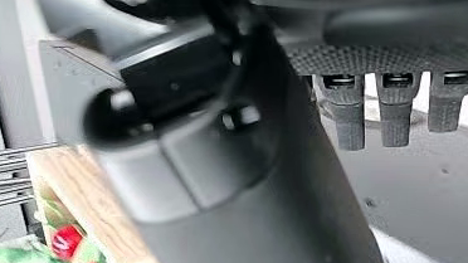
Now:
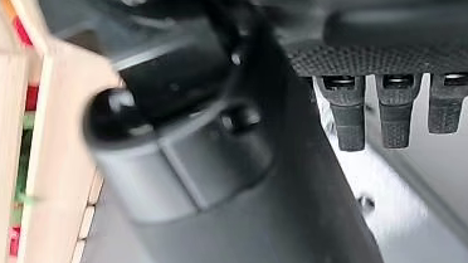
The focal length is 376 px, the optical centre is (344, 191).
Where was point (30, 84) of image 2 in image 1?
hidden
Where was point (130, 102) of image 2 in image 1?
on the gripper
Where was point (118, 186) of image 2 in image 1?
on the gripper
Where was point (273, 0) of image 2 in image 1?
on the gripper
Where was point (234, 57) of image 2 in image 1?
on the gripper
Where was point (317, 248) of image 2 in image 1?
on the gripper
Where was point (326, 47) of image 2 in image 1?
on the gripper
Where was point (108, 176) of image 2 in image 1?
on the gripper
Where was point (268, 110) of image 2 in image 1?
on the gripper
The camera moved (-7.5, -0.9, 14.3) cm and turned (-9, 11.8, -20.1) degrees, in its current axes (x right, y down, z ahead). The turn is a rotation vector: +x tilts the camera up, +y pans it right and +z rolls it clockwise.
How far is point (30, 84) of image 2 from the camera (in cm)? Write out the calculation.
In image 1: hidden, so can't triangulate
Depth ≈ 33.3 cm
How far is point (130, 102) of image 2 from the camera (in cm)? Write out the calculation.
In image 1: it moves with the camera, so can't triangulate
Depth ≈ 5.4 cm
